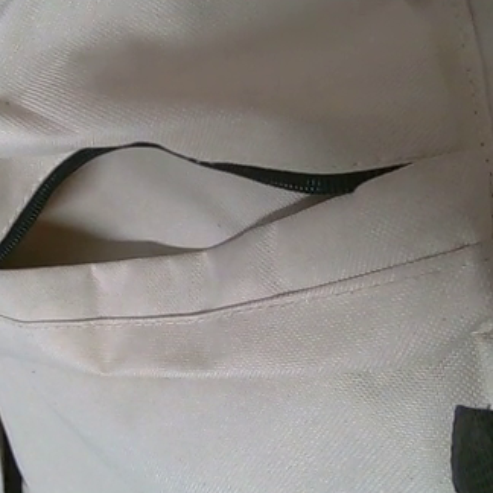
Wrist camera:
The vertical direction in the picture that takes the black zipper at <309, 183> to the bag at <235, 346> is down.
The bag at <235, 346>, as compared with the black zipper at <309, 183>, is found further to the left in the image.
